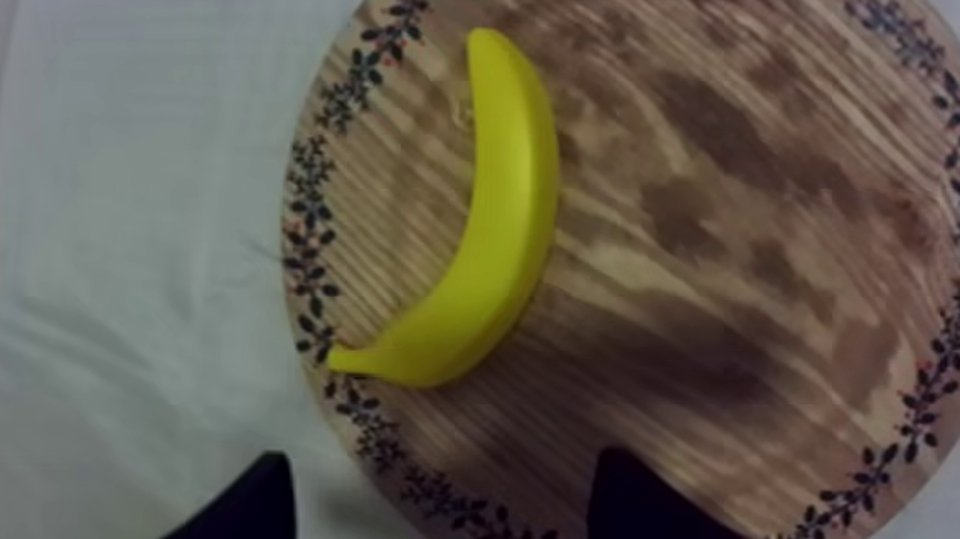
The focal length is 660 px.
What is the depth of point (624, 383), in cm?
26.6
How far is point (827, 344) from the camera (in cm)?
23.3
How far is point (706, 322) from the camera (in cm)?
25.1
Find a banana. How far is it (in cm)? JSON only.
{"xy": [442, 337], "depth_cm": 26.6}
